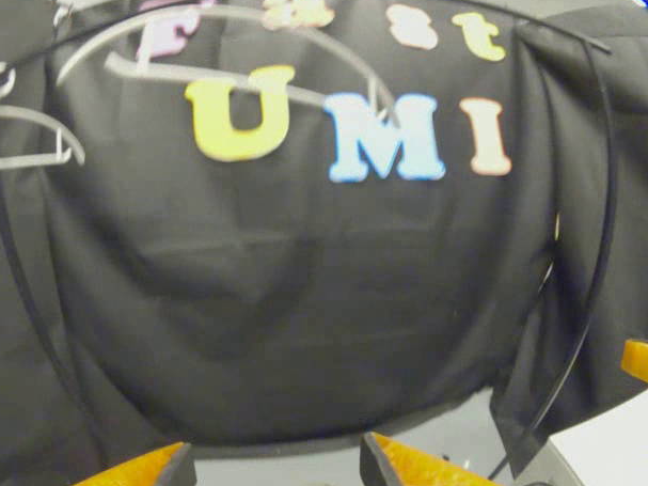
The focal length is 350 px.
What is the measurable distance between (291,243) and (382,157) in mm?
429

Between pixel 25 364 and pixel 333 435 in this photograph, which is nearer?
pixel 25 364

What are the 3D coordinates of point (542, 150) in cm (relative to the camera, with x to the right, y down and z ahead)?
(89.7, -44.8, 112.8)

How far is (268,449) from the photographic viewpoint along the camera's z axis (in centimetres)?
112.4

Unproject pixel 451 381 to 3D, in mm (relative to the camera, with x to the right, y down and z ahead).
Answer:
(578, 659, 1304)

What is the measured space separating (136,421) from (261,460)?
0.530 meters

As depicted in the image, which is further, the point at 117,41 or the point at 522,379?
the point at 522,379

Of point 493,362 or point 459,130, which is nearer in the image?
point 459,130

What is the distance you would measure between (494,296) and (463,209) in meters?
0.435

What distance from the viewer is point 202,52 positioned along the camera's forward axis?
1003 mm

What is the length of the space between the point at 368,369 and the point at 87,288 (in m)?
1.028

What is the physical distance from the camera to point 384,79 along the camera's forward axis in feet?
3.414

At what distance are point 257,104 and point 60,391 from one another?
124.4cm

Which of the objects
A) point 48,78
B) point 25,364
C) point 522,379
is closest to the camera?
point 25,364

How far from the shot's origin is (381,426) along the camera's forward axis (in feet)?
4.107

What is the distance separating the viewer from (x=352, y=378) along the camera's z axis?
3.715ft

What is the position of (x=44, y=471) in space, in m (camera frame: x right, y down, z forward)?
(-0.900, 0.843, 0.577)

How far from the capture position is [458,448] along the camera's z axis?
1141 mm

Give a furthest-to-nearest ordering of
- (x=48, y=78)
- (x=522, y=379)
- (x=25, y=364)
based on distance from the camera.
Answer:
(x=522, y=379)
(x=48, y=78)
(x=25, y=364)

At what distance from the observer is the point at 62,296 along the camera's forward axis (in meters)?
0.886

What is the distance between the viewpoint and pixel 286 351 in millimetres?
1054

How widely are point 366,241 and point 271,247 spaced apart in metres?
0.298

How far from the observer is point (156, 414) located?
3.326ft
